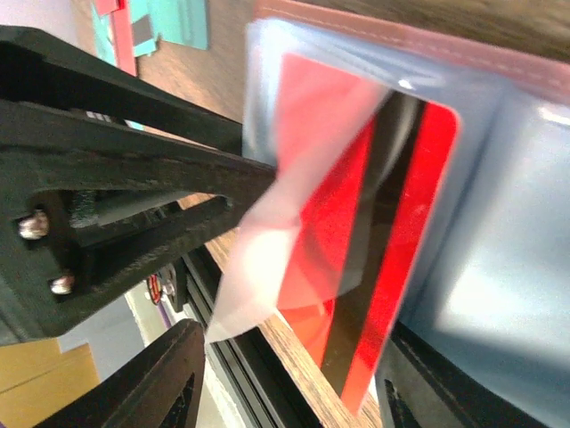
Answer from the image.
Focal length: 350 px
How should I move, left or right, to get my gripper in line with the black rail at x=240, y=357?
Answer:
Left
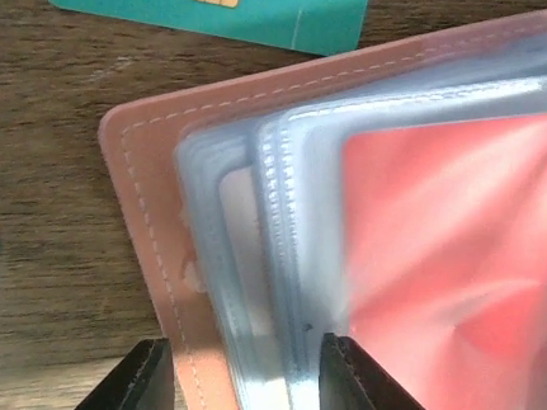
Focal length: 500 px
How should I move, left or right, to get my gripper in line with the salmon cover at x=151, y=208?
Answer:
Left
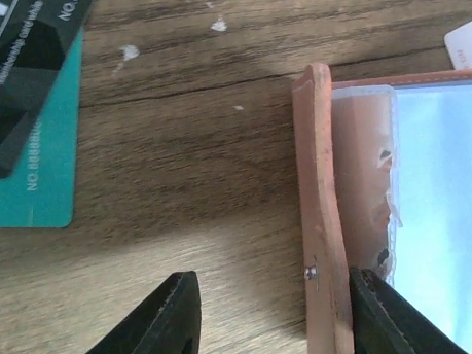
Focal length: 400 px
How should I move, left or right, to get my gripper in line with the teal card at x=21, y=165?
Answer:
Left
